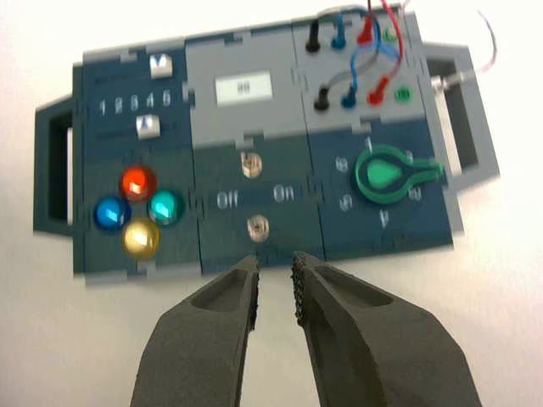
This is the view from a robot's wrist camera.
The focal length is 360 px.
The surface at (x=484, y=332) appears at a camera distance of thirty-five centimetres.
The surface at (x=502, y=372) appears at a camera distance of thirty-four centimetres.
The surface at (x=249, y=184) appears at a camera distance of thirty centimetres.
The surface at (x=58, y=219) appears at a camera distance of thirty-one centimetres.
The surface at (x=86, y=131) appears at a camera distance of thirty-one centimetres.
The surface at (x=216, y=24) appears at a camera distance of forty-three centimetres.
The surface at (x=76, y=78) sits thirty-two centimetres from the camera.
The real-world distance between the surface at (x=76, y=78) and the surface at (x=58, y=219) is approximately thirteen centimetres.
